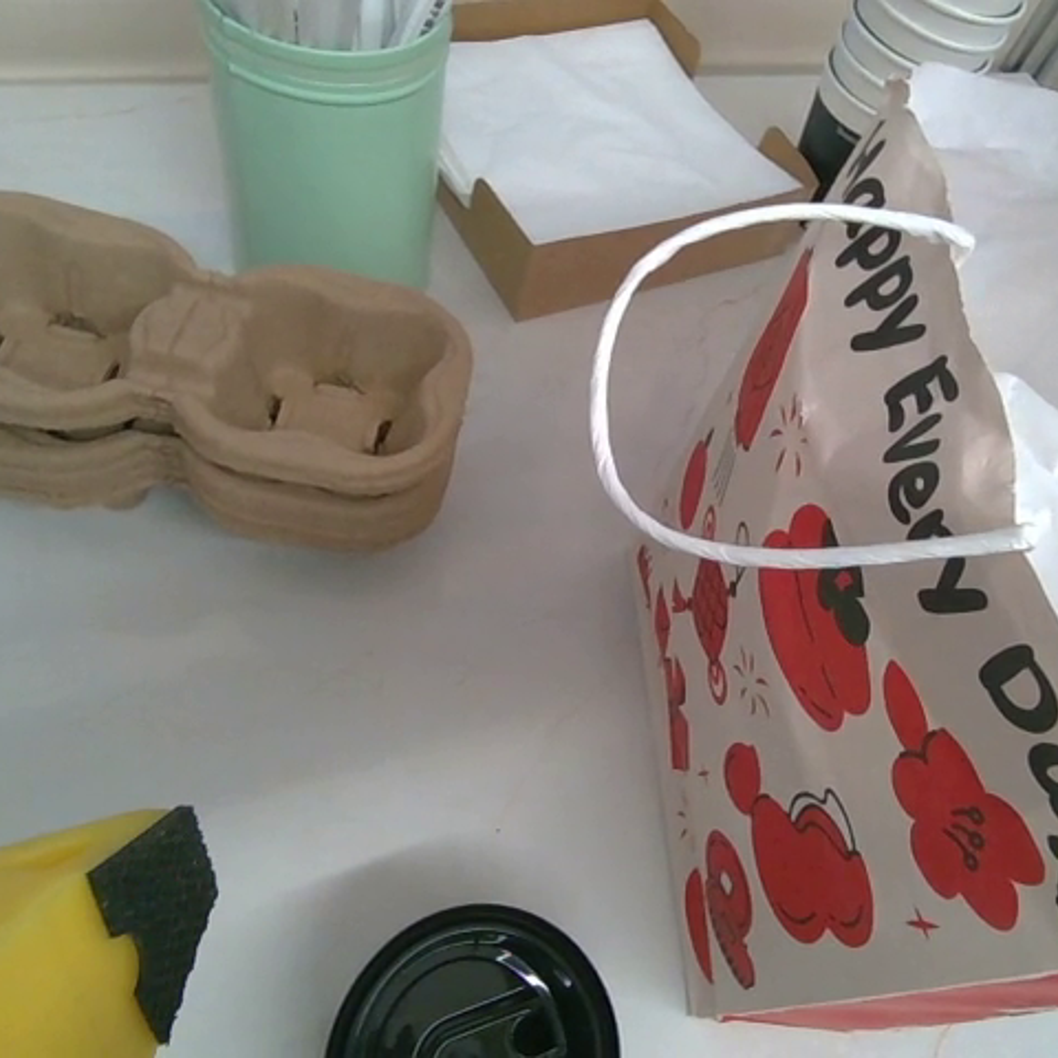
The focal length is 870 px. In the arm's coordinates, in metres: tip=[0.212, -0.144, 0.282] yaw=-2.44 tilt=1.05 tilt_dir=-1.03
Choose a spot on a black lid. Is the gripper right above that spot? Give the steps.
Black lid: at (474, 981)
Spot straight below the gripper: (453, 1010)
Gap right in the image ≈ 0.006 m
Gap up in the image ≈ 0.009 m
Image right, in the arm's axes = (cos(yaw), sin(yaw)) = (cos(-2.44), sin(-2.44)) = (-0.764, -0.645)
Image up, in the arm's axes = (-sin(yaw), cos(yaw)) = (0.645, -0.764)
Move = gap right × image right + gap up × image up = 0.006 × (-0.764, -0.645) + 0.009 × (0.645, -0.764) = (0.001, -0.011) m
Target = tip + move = (0.212, -0.144) + (0.001, -0.011) = (0.213, -0.155) m
Length of the move = √(0.001² + (-0.011)²) = 0.011 m
Lined up (within 0.02 m)? 0.011 < 0.02, so yes
